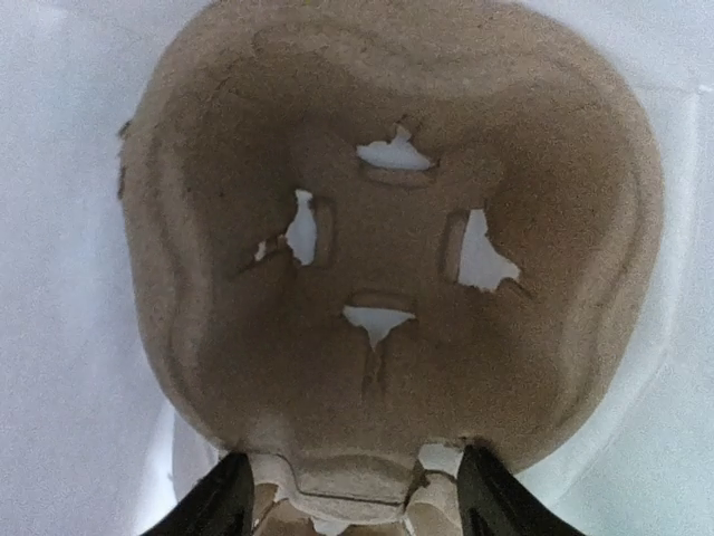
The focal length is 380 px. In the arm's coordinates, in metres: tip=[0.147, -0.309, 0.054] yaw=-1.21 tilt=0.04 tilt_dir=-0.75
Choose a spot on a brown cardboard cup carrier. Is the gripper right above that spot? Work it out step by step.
Brown cardboard cup carrier: at (263, 97)
Where the gripper would land: (356, 472)
Offset right in the image ≈ -0.018 m
Offset up in the image ≈ 0.091 m
Image right, in the arm's axes = (cos(yaw), sin(yaw)) = (cos(-1.21), sin(-1.21)) = (0.353, -0.936)
Image up, in the arm's axes = (-sin(yaw), cos(yaw)) = (0.936, 0.353)
Move = offset right × image right + offset up × image up = -0.018 × (0.353, -0.936) + 0.091 × (0.936, 0.353) = (0.079, 0.049) m
Goal = tip + move = (0.147, -0.309) + (0.079, 0.049) = (0.226, -0.260) m
Length of the move = √(0.079² + 0.049²) = 0.093 m
Lined up (within 0.02 m)? 0.093 ≥ 0.02, so no
